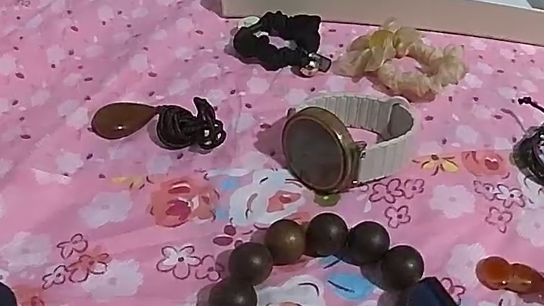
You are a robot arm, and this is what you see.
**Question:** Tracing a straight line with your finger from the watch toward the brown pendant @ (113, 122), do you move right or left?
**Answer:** Left.

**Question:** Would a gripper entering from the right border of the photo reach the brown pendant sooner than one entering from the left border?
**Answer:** No.

